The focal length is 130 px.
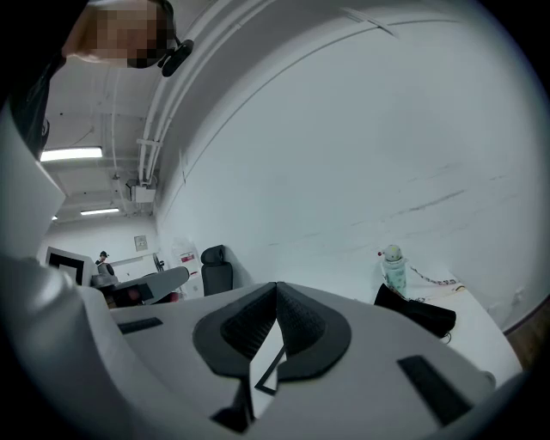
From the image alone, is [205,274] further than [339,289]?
Yes

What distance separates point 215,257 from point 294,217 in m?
0.84

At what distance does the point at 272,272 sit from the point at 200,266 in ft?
4.24

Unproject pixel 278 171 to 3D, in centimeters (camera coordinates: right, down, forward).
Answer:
(2.3, -27.9, 73.1)

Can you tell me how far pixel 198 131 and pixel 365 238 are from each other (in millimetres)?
2000

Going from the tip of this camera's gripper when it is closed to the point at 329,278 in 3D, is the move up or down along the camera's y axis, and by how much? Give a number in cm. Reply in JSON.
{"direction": "down", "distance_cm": 25.8}

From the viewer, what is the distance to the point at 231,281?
94.3cm

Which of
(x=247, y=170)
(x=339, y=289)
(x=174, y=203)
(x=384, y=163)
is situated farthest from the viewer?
(x=174, y=203)

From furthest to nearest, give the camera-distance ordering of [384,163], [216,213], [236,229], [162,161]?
[162,161], [216,213], [236,229], [384,163]

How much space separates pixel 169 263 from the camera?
335.3cm

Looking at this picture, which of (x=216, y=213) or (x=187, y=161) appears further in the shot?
(x=187, y=161)

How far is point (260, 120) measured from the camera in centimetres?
77.0

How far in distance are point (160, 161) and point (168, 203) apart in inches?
60.25

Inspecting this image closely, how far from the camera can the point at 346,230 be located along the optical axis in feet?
1.81

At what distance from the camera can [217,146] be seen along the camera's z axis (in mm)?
1085

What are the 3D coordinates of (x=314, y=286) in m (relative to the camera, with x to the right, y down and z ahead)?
(0.220, 0.380, 0.665)

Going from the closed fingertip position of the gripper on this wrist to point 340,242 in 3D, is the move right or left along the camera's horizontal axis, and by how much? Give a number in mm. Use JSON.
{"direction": "right", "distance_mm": 318}

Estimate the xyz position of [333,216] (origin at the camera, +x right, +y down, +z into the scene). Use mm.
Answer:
(278, -14, 581)

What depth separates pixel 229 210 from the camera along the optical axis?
1.04 meters

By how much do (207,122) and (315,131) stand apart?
1.35 m

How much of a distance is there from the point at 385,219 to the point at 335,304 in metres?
0.57

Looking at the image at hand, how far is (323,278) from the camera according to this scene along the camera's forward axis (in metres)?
0.63

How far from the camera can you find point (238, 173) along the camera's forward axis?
0.94 metres

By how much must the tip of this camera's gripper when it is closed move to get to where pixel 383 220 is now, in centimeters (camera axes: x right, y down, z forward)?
(46.5, -4.7, 34.5)

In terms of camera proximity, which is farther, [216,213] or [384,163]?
[216,213]

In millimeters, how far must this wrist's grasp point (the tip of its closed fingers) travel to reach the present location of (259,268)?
864

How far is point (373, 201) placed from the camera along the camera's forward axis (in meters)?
0.47
